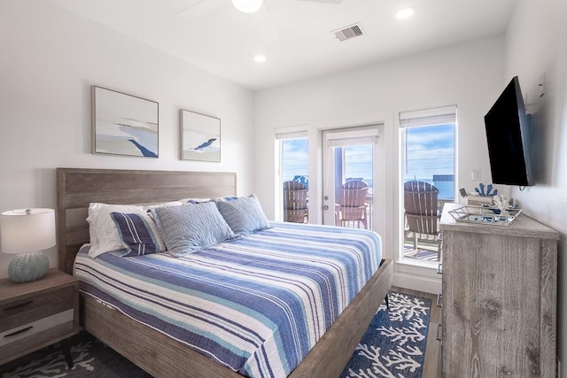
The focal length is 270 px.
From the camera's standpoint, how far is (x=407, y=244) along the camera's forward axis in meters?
3.46

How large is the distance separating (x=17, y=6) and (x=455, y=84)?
3984mm

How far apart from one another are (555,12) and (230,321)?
7.42ft

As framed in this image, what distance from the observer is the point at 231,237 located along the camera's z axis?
2.49m

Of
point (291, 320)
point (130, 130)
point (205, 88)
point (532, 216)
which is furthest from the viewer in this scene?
point (205, 88)

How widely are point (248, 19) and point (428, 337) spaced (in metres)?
3.17

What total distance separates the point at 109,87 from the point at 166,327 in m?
2.31

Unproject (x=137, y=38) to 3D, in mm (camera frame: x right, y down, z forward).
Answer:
(-1494, -1544, 2771)

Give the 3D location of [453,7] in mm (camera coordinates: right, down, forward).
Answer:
(1462, -1565, 2330)

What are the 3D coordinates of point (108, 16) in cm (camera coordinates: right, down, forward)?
(-155, -153, 240)

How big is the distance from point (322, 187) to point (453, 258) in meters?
2.60

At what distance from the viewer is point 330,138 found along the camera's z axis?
387cm

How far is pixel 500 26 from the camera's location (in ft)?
8.57

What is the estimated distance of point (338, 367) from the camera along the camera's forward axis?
1.53 metres

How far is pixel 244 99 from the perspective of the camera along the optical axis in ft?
14.0

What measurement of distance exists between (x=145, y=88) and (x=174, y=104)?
0.36 meters

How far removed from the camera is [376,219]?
3.56 m

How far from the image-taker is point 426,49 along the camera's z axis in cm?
306

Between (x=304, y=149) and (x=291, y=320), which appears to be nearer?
(x=291, y=320)

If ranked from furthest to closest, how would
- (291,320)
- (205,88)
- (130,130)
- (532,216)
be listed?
(205,88), (130,130), (532,216), (291,320)

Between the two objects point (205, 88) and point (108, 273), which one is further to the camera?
point (205, 88)

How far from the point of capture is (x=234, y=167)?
4.08 metres

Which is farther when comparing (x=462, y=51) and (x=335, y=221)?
(x=335, y=221)
